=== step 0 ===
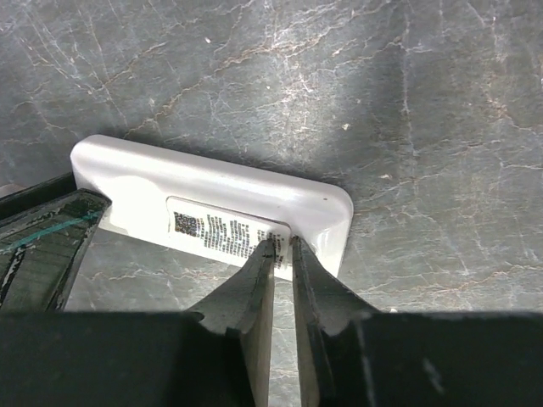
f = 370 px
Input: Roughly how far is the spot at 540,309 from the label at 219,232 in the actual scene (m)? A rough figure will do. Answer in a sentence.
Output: The segment joining the spot at 540,309 and the label at 219,232 has a length of 0.14 m.
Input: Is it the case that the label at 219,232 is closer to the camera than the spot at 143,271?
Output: yes
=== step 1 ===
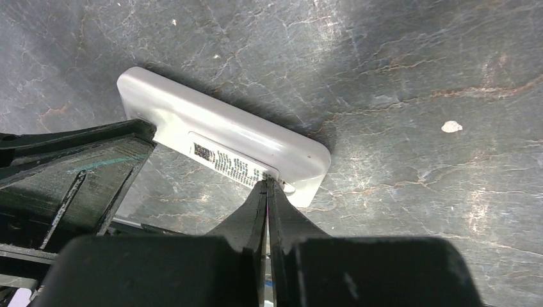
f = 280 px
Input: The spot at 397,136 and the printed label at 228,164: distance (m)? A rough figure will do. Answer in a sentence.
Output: A string stretched from the spot at 397,136 to the printed label at 228,164 would measure 0.09 m.
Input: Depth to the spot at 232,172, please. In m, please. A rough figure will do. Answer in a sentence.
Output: From where the picture was taken, the spot at 232,172 is about 0.16 m away.
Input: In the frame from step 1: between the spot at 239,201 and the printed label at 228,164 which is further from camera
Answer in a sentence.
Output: Of the pair the spot at 239,201 and the printed label at 228,164, the one farther out is the spot at 239,201.
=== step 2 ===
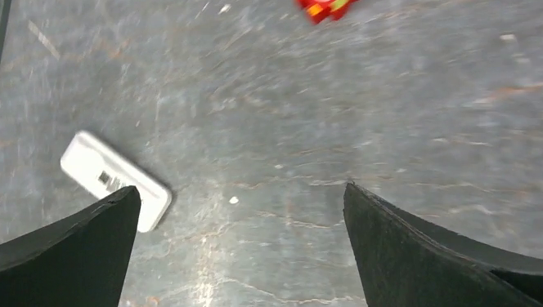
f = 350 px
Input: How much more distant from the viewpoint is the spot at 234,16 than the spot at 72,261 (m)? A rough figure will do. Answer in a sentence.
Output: Measured from the camera, the spot at 234,16 sits behind the spot at 72,261 by 0.29 m.
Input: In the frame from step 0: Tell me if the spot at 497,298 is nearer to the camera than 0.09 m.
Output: no
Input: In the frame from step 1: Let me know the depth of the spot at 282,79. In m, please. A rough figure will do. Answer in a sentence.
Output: The spot at 282,79 lies at roughly 0.13 m from the camera.
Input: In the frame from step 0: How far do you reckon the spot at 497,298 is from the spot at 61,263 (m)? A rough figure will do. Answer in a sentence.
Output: The straight-line distance between the spot at 497,298 and the spot at 61,263 is 0.19 m.
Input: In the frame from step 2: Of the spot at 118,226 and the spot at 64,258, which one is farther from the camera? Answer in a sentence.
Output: Between the spot at 64,258 and the spot at 118,226, the object deeper in the scene is the spot at 118,226.
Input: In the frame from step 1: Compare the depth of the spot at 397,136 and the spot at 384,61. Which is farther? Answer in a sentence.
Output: Of the pair the spot at 397,136 and the spot at 384,61, the one farther out is the spot at 397,136.
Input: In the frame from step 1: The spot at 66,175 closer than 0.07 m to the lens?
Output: no
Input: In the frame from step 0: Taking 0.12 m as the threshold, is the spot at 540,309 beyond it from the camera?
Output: yes
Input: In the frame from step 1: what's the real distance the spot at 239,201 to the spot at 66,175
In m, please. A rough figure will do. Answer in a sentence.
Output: The spot at 66,175 lies at a distance from the spot at 239,201 of about 0.12 m.
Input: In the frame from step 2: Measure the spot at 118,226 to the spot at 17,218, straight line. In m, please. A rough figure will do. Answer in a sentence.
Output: Taking depth into account, the spot at 118,226 and the spot at 17,218 are 0.36 m apart.
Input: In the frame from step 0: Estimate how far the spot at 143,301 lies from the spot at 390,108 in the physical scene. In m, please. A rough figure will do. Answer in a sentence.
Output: The actual distance between the spot at 390,108 and the spot at 143,301 is close to 0.19 m.
